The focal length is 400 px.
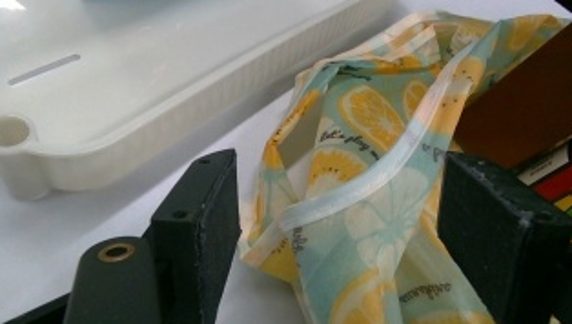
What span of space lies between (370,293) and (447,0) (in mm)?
349

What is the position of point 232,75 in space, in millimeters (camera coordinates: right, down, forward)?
(-25, -41, 189)

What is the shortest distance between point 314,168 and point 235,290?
0.211ft

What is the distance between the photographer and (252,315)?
0.548 ft

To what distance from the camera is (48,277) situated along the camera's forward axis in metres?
0.152

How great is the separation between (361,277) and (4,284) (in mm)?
129

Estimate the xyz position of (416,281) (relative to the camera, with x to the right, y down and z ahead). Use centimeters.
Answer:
(4.9, 4.5, 14.5)

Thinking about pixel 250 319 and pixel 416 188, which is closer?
pixel 416 188

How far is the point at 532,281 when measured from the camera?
73 mm

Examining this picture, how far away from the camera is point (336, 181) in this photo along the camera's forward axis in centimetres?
14.8

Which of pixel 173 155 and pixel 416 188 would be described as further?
pixel 173 155

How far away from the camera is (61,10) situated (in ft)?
0.723

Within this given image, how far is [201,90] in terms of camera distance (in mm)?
175

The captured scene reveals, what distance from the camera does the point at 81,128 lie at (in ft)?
0.611

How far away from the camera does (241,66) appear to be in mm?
190

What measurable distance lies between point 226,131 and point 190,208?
0.140 metres

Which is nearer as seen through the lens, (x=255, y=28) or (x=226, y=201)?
(x=226, y=201)

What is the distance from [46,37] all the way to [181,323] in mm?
191

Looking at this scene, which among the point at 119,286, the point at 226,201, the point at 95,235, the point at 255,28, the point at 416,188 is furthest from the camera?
the point at 255,28

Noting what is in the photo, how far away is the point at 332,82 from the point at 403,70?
0.188 feet

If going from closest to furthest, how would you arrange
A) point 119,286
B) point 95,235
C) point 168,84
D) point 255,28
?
point 119,286
point 95,235
point 168,84
point 255,28

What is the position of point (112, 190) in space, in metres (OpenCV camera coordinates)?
(-0.077, 0.013, 0.177)

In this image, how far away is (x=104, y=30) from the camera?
0.222 meters
